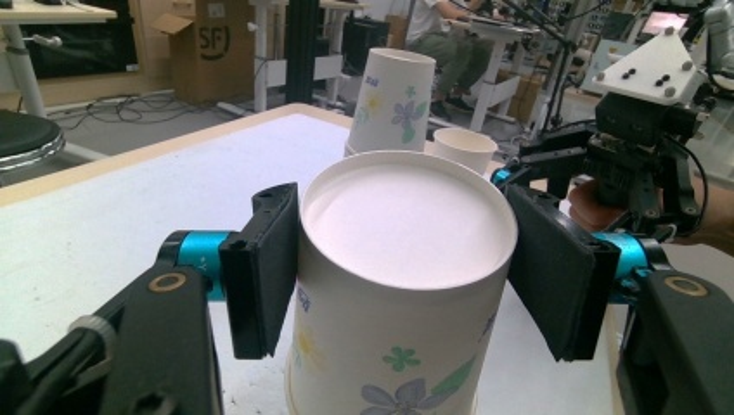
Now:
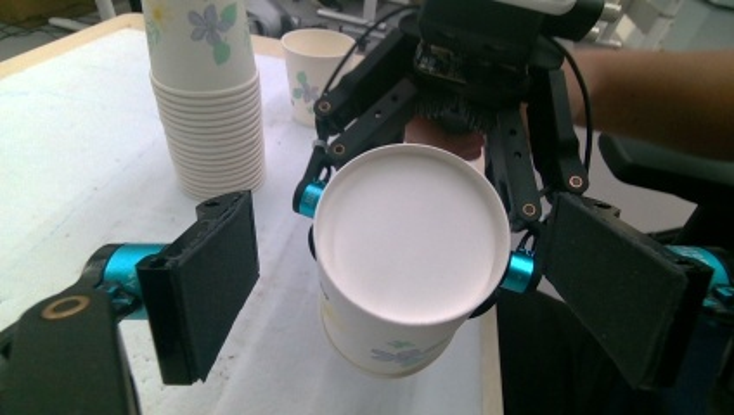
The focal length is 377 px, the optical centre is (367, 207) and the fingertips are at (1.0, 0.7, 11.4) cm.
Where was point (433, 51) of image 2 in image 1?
[601, 136]
